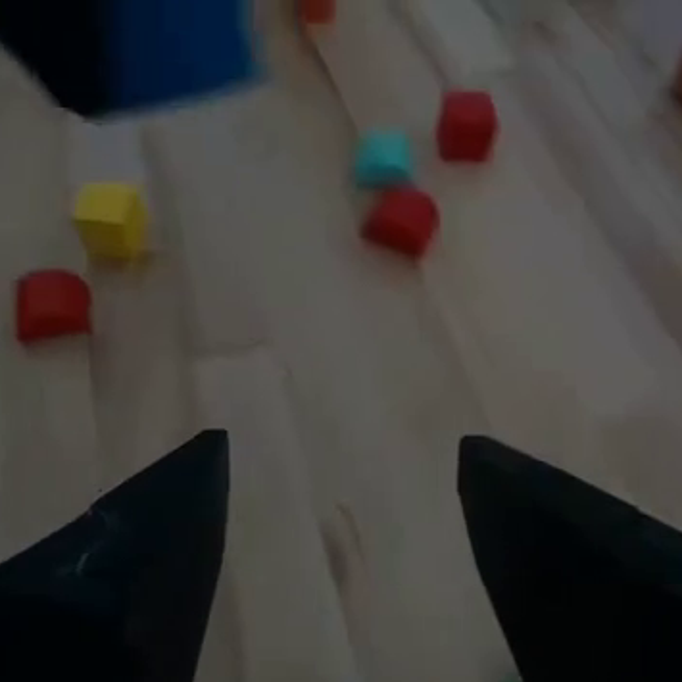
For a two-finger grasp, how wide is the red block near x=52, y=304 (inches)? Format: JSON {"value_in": 1.5}
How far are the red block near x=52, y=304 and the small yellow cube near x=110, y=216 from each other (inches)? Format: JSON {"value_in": 2.2}
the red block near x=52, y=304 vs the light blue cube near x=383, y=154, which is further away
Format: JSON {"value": "light blue cube"}
